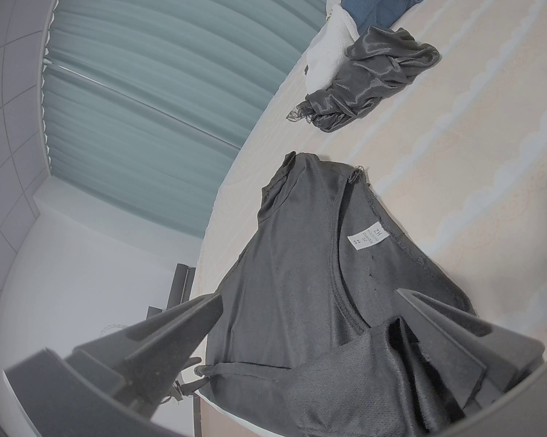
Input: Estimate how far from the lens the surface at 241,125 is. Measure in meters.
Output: About 1.554 m
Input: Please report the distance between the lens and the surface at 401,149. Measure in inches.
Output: About 6.0 in
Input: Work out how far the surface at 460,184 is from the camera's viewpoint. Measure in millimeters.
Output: About 95 mm
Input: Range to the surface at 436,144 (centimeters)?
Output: About 11.8 cm
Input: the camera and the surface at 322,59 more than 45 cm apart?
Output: No
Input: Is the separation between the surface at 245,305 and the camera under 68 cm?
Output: Yes
